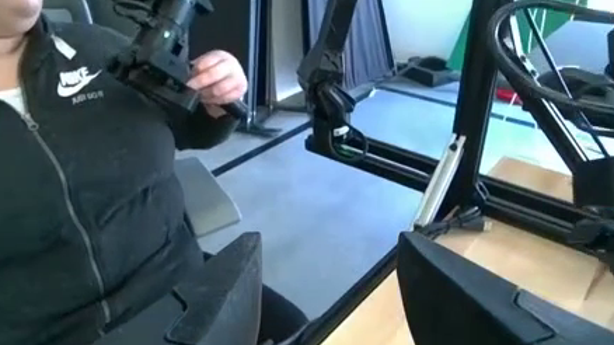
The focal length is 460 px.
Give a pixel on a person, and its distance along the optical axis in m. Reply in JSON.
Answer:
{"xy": [6, 159], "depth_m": 0.470}

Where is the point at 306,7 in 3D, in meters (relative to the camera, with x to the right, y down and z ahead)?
(-0.006, -1.064, 2.930)

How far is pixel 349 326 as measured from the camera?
484 mm

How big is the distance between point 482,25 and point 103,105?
1.531 feet

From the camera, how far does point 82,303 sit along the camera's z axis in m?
0.529

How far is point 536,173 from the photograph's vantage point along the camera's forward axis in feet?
2.417

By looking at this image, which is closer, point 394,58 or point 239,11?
point 239,11

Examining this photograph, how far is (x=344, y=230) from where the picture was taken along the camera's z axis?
2162 millimetres

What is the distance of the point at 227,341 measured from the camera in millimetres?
70

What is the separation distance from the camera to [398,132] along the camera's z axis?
3057mm

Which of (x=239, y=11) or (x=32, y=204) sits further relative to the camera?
(x=239, y=11)

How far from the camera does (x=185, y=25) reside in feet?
1.491

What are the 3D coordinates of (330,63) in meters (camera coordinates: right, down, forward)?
(0.035, -0.166, 0.696)

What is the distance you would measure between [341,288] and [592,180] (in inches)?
11.92

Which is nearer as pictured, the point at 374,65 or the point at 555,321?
the point at 555,321

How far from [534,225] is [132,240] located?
0.528 metres

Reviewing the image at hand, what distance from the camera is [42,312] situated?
50.2 cm

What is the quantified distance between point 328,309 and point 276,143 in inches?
98.95
